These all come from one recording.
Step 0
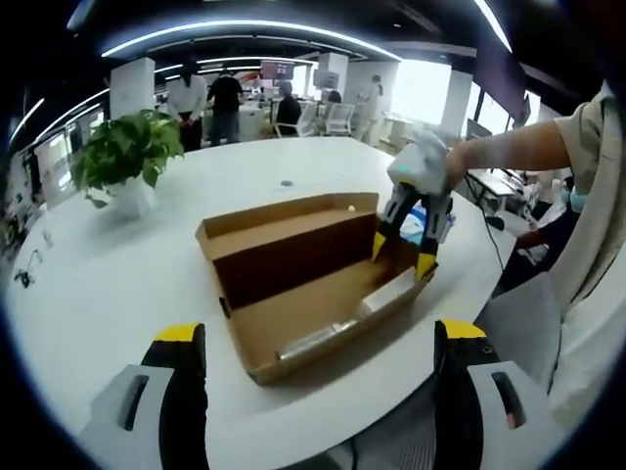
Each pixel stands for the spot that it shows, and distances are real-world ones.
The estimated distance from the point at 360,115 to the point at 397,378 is 3.97 m.
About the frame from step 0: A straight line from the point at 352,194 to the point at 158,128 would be 0.52 m long.
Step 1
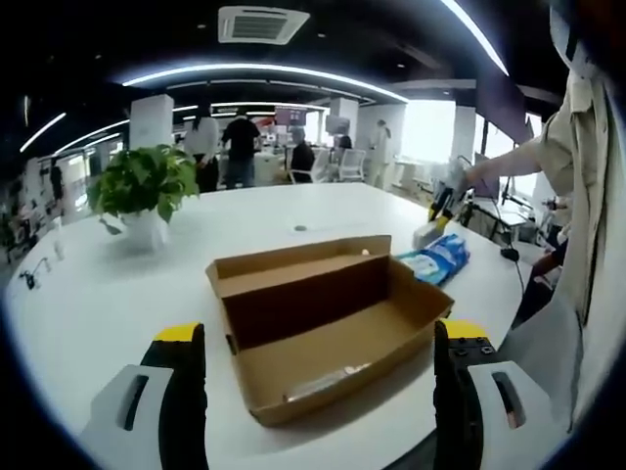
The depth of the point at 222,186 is 2.80 m.
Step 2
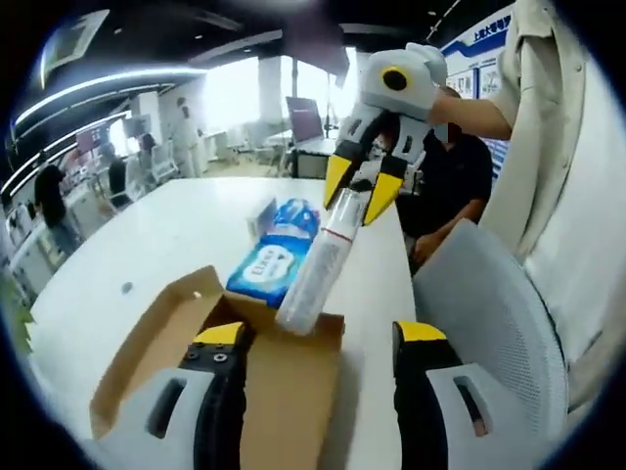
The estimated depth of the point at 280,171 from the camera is 2.46 m.
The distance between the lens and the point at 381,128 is 0.20 m.
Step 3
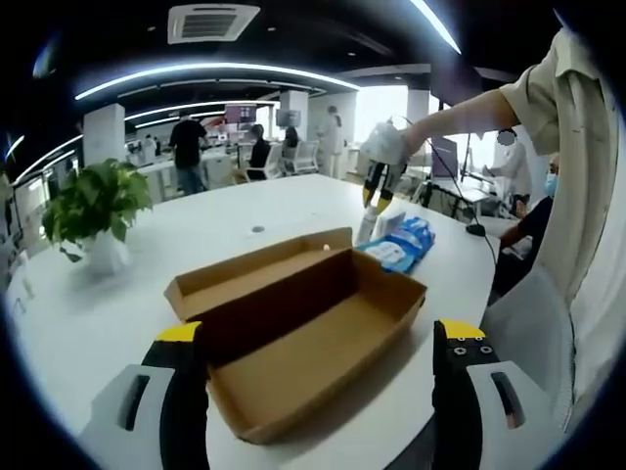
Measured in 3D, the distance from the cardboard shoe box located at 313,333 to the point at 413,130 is 0.41 m.
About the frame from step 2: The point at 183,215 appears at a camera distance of 0.59 m.
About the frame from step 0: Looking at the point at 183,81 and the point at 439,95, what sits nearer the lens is the point at 183,81.
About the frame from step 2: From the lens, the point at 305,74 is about 3.42 m away.
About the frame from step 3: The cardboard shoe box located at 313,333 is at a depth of 0.29 m.
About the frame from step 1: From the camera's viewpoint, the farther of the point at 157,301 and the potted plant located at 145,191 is the potted plant located at 145,191.
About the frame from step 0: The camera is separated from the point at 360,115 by 3.33 m.
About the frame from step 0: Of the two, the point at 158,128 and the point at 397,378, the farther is the point at 158,128.
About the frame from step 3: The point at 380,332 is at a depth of 0.29 m.
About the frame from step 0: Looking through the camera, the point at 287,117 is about 2.41 m away.
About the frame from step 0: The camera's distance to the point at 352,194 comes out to 0.43 m.
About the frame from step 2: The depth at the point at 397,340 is 0.09 m.
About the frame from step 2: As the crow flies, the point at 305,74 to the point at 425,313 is 4.68 m.
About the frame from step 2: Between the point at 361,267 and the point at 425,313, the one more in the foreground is the point at 425,313.
